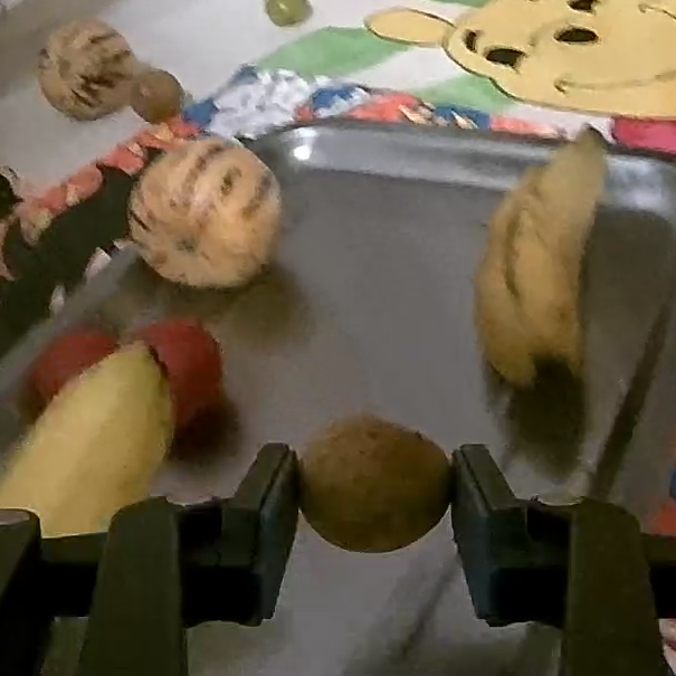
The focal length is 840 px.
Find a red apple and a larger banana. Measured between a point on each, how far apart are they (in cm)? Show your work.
Red apple: pixel (181, 340), depth ≈ 24.1 cm
Larger banana: pixel (94, 450), depth ≈ 17.0 cm
Difference across the image ≈ 1.8 cm
Depth difference = 24.1 - 17.0 = 7.1 cm
Straight-line distance = √(difference across the image² + depth difference²) = √(1.8² + 7.1²) = 7.3 cm
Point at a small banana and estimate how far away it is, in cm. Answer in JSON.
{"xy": [529, 278], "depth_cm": 22.8}
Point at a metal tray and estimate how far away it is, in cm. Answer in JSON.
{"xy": [361, 320], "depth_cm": 27.3}
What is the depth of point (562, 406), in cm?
22.8
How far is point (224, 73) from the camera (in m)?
0.45
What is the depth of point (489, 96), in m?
0.39
